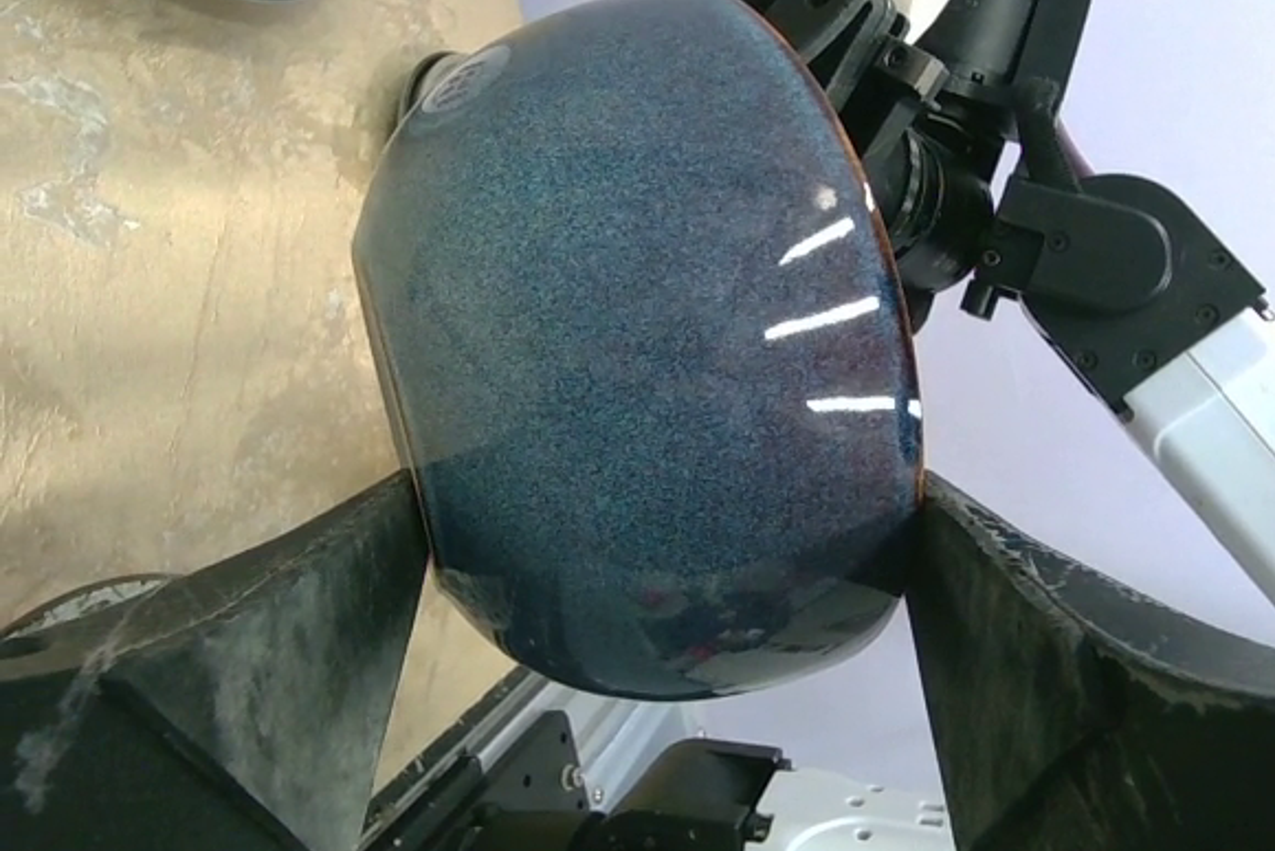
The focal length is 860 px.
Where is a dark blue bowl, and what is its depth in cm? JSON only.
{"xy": [642, 344], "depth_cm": 11.0}
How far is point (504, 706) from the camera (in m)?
0.445
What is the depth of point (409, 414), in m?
0.124
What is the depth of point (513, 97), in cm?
12.2
